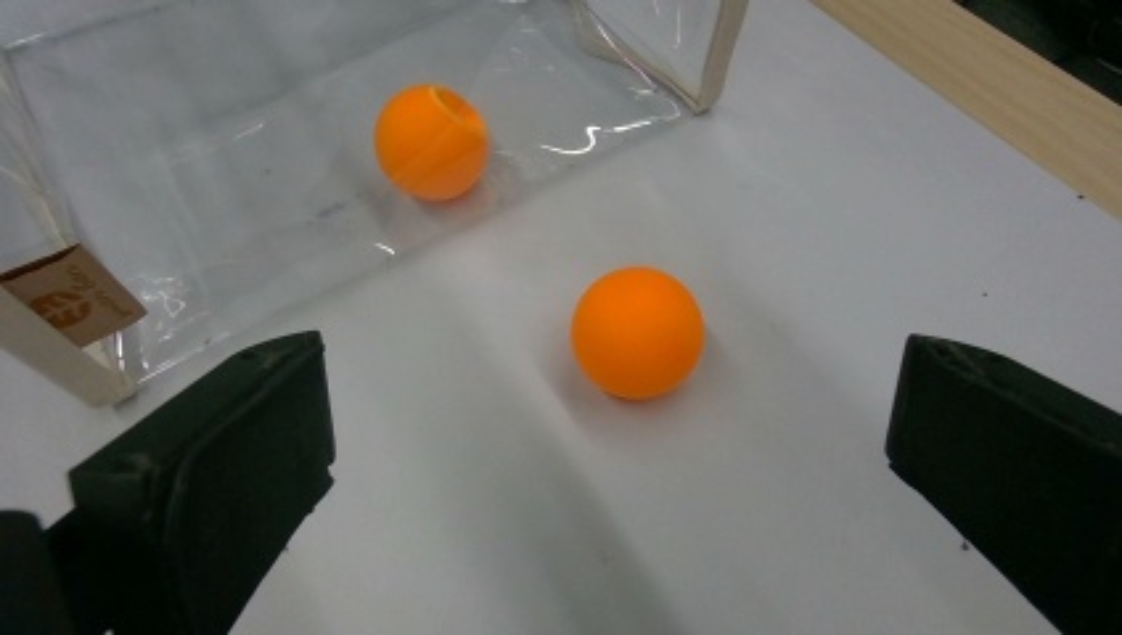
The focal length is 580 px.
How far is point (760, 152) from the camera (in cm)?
23.7
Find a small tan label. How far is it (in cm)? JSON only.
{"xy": [72, 302], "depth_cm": 14.6}
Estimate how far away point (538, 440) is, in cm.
18.0
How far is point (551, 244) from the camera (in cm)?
21.4
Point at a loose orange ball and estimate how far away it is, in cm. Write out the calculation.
Position in the image: (639, 332)
Edges: (590, 285), (683, 379)
Apparent size = √((683 − 590)² + (379 − 285)²) = 132 px
True size ≈ 3.9 cm
Depth = focal length × true size / apparent size = 580 × 3.9 / 132 = 17.1 cm
